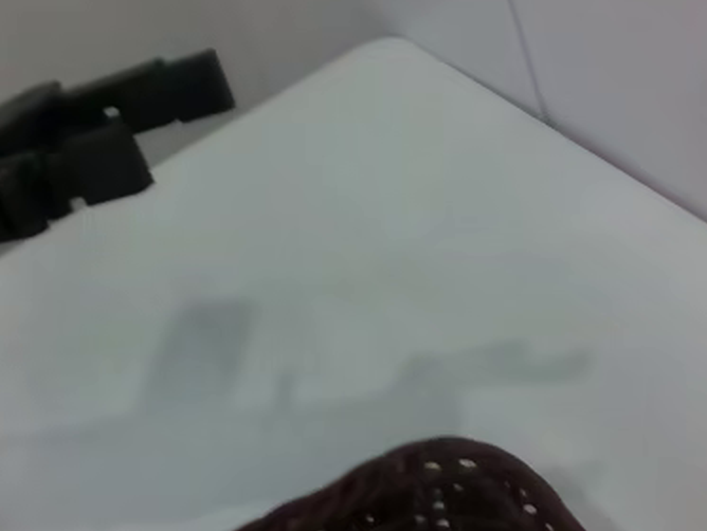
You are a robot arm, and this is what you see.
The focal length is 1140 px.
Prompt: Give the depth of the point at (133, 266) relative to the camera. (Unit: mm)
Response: 647 millimeters

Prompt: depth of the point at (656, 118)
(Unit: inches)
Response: 19.0 inches

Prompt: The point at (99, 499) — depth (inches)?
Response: 19.9 inches

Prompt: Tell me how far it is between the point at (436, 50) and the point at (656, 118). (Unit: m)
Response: 0.231 meters

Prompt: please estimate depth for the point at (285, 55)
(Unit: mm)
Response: 830 millimeters

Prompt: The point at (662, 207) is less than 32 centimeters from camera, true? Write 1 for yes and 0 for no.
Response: 0

